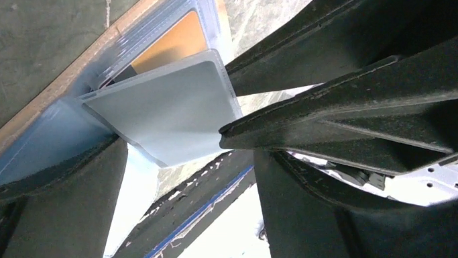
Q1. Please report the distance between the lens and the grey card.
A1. 11.9 centimetres

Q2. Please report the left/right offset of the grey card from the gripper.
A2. 0.7 centimetres to the left

